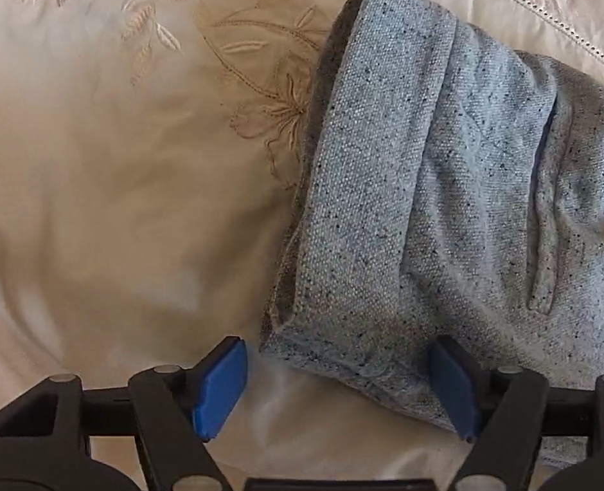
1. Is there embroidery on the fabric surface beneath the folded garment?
Yes, there is.
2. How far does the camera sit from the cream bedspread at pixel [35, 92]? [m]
0.157 m.
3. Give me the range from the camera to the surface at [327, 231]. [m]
0.146 m.
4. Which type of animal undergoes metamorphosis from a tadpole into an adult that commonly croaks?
A frog develops from a tadpole into an adult that commonly croaks.
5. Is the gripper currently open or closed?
The gripper is open.
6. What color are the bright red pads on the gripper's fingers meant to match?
The pads on the gripper's fingers are blue, not red.
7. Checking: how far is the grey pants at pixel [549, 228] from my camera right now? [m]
0.179 m.
